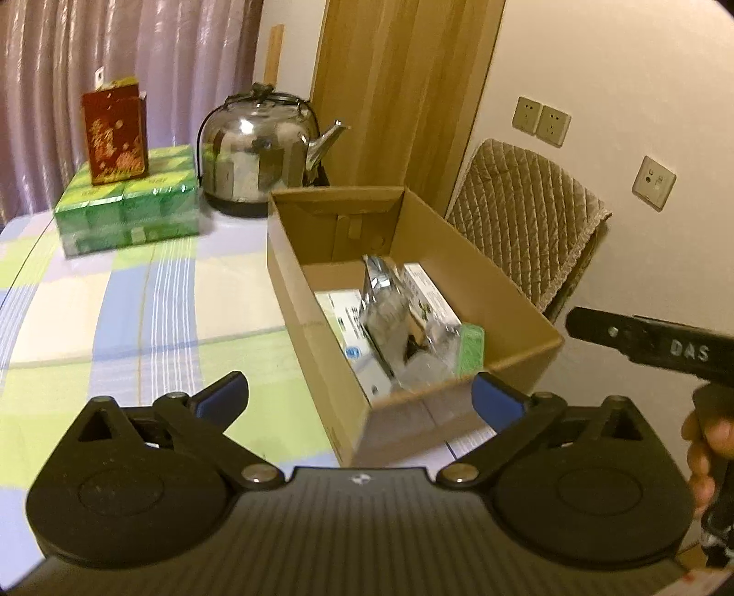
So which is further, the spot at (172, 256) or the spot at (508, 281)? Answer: spot at (172, 256)
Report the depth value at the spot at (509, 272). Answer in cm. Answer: 78.1
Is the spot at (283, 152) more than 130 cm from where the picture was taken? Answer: No.
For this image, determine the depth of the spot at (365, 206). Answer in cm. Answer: 49.0
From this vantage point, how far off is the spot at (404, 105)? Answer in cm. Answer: 76.3
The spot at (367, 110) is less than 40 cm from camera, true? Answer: No.
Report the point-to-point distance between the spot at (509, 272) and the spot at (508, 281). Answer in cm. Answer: 48.5
